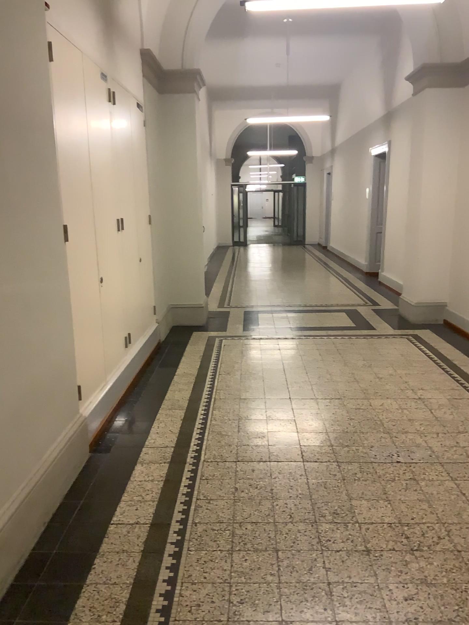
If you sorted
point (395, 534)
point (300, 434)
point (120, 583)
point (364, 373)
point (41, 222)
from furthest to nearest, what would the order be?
point (364, 373) → point (300, 434) → point (41, 222) → point (395, 534) → point (120, 583)

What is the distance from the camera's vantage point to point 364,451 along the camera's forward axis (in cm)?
320

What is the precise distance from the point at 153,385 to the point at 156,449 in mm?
1216

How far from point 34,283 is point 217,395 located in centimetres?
206

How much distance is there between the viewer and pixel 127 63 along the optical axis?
4.55 m

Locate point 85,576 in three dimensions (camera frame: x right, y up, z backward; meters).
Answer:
(-0.62, -1.14, -2.18)

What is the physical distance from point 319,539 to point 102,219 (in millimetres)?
2574

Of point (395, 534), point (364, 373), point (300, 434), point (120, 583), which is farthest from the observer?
point (364, 373)

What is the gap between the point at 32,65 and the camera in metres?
2.49

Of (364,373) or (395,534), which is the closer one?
(395,534)

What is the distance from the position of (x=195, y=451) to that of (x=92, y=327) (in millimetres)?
1105

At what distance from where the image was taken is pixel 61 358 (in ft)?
9.39

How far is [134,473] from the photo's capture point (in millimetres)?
2992

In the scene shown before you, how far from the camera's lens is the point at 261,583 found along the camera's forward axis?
2.13 meters

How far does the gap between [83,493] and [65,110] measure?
2.20 m

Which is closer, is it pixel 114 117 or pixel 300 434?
pixel 300 434

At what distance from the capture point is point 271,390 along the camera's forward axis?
4.27m

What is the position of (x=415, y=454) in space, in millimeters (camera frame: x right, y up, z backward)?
(1102, -901, -3148)

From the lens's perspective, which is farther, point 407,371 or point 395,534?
point 407,371

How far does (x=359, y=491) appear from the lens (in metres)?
2.77

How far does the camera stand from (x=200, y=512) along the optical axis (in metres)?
2.61

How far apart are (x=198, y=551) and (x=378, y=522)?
0.88 m

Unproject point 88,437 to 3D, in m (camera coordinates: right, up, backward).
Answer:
(-0.91, -0.82, -3.25)
